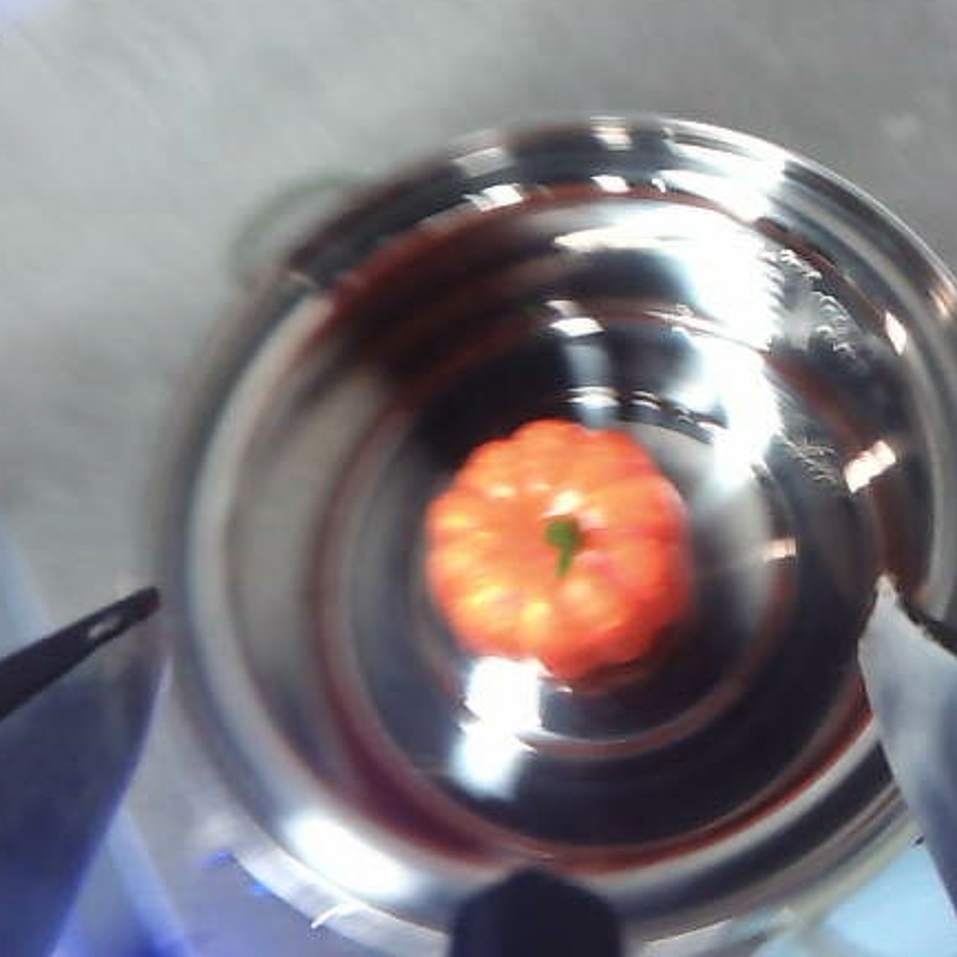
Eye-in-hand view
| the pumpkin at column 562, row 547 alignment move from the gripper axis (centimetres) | right 1.3, down 6.5 |
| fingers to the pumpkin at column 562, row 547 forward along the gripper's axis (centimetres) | 14.0 |
